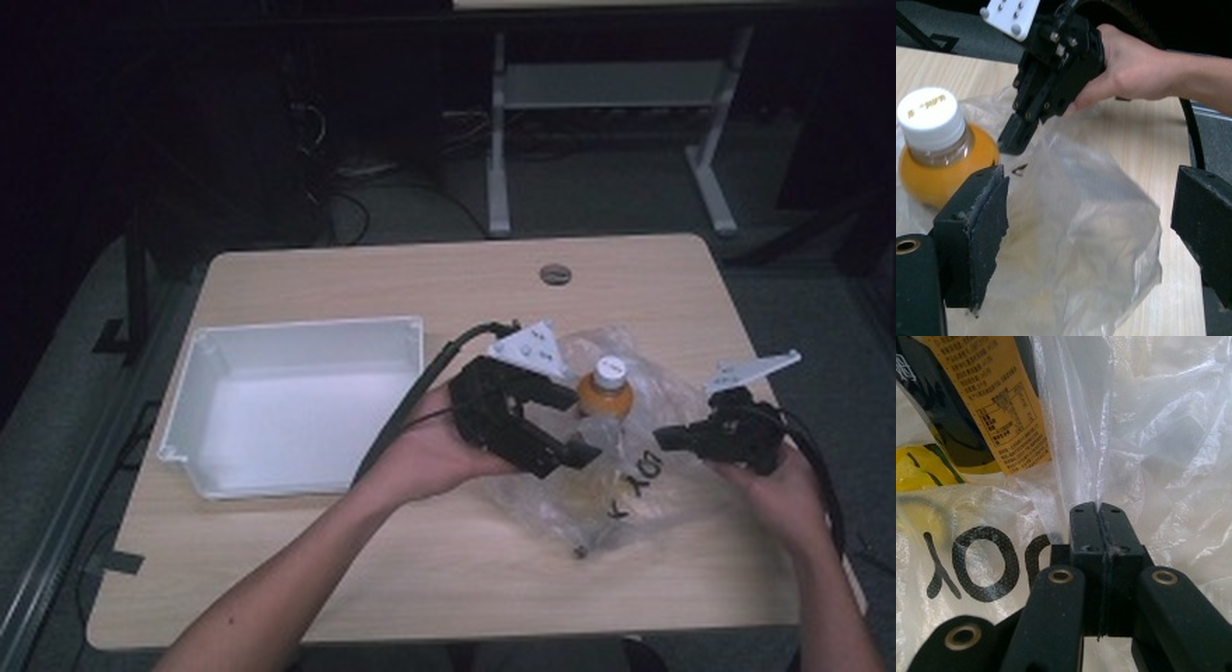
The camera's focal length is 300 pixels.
[request] Which one is less deep in the scene, the point at (993,295) or the point at (1000,55)?
[reply] the point at (993,295)
[request] Let me know the depth of the point at (1071,317).
[reply] 24.6 centimeters
[request] Does the point at (1219,191) or the bottle at (941,159) sit farther from the camera?
[reply] the bottle at (941,159)
[request] Depth-wise, which is further back, the point at (1201,257) or the point at (1169,195)?
[reply] the point at (1169,195)
